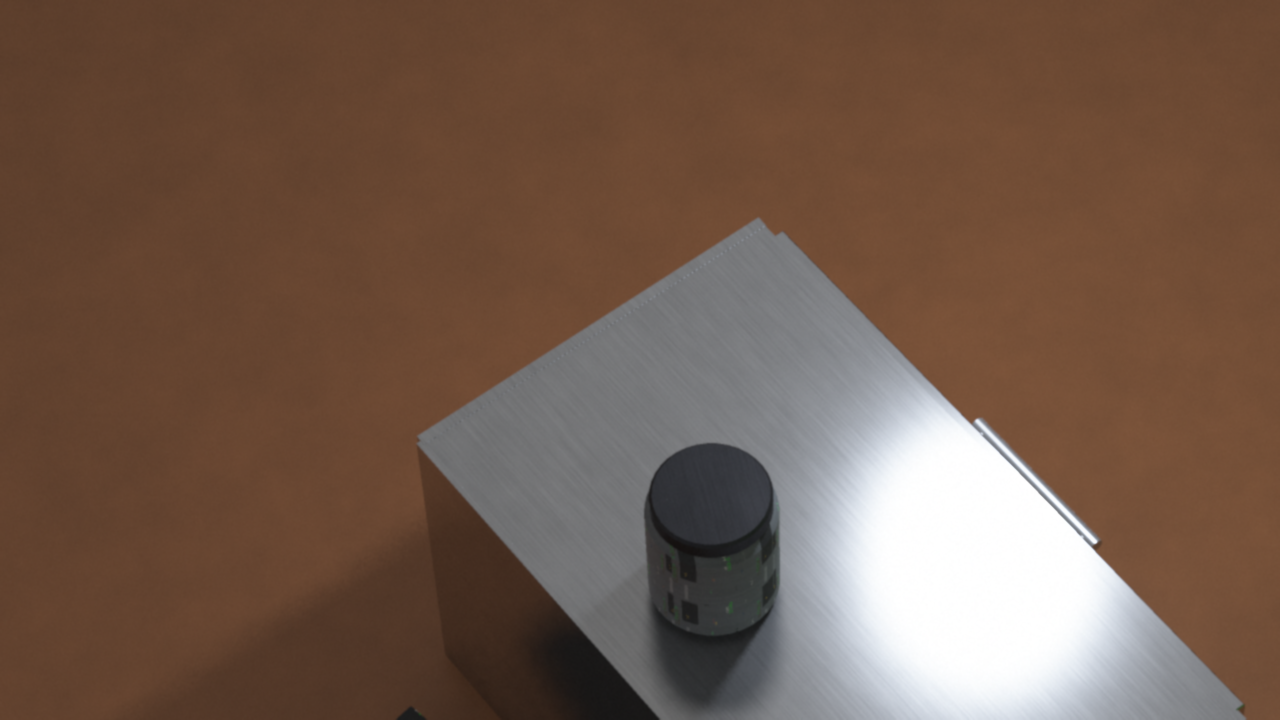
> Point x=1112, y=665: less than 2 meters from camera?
no
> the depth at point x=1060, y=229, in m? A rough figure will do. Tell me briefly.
Somewhere near 3.4 meters.
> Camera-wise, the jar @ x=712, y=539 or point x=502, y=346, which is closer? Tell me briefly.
The jar @ x=712, y=539, I think.
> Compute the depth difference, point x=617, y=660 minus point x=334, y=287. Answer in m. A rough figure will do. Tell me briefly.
Roughly -0.5 meters.
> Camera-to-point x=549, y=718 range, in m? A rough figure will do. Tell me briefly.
That's 3.1 meters.
